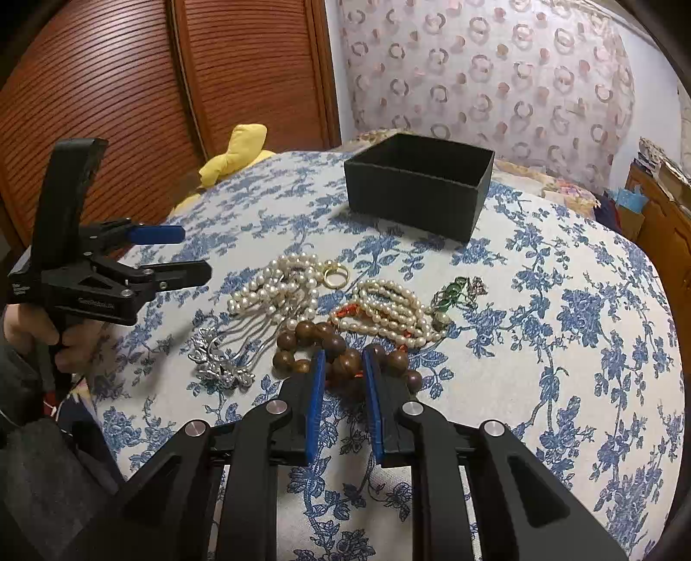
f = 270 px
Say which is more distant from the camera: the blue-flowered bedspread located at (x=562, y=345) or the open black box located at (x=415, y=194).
Between the blue-flowered bedspread located at (x=562, y=345) and the open black box located at (x=415, y=194), the greater distance from the camera belongs to the open black box.
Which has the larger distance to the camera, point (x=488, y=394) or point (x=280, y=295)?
Depth comparison of point (x=488, y=394) and point (x=280, y=295): the farther is point (x=280, y=295).
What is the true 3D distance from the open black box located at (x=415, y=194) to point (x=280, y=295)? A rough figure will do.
Going straight from the open black box located at (x=415, y=194) to point (x=280, y=295) covers 14 centimetres.
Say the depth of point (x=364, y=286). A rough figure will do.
From the viewpoint of this photo, point (x=364, y=286) is 19 centimetres away.
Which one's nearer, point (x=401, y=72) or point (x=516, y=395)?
Comparing how far point (x=401, y=72) and point (x=516, y=395) are from the camera, the nearer is point (x=516, y=395).
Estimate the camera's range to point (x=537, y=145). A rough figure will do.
The distance from the camera to point (x=537, y=145) comes out to 134 centimetres.
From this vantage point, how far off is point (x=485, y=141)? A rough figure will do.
Judging by eye, point (x=485, y=141) is 158 centimetres from the camera.
